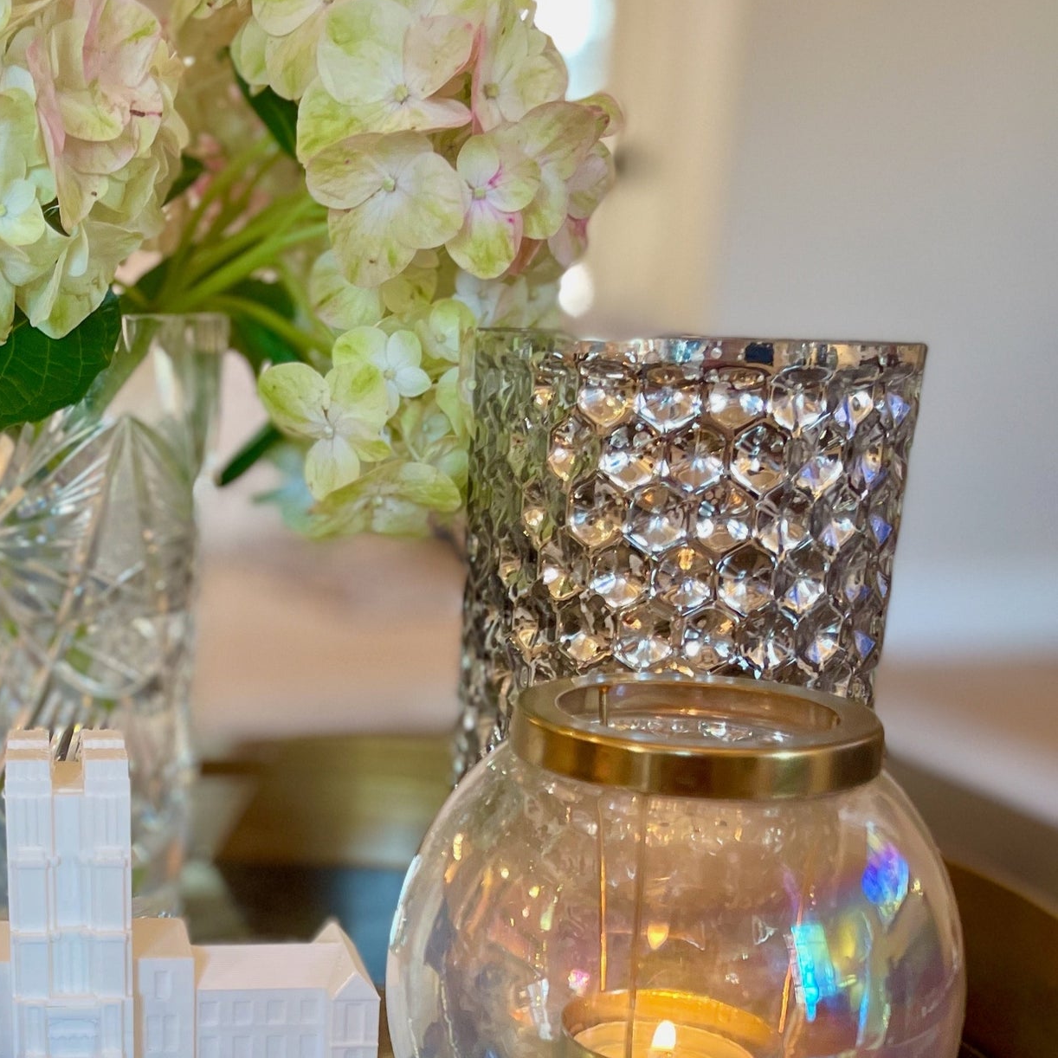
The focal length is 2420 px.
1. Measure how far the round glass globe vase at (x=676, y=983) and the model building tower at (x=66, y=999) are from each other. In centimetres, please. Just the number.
12.6
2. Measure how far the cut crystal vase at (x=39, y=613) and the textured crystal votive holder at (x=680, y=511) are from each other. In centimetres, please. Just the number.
16.3
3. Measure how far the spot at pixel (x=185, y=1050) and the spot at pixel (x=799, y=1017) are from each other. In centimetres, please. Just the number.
13.8
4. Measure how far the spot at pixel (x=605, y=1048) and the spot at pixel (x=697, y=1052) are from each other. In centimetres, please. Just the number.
1.7
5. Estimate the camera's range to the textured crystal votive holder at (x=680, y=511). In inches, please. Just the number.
20.2
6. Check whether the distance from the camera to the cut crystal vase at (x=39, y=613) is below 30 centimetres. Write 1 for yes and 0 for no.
0
